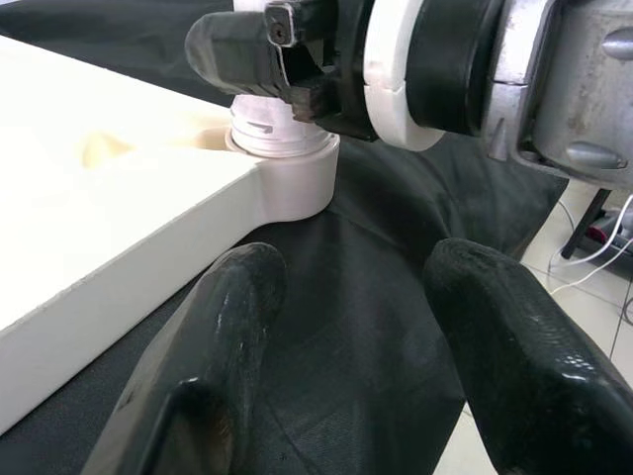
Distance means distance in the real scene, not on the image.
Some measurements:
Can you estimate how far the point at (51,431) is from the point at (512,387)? approx. 12.5 cm
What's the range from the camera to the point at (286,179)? approx. 17.9 cm
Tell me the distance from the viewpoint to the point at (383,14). approx. 10.4 cm
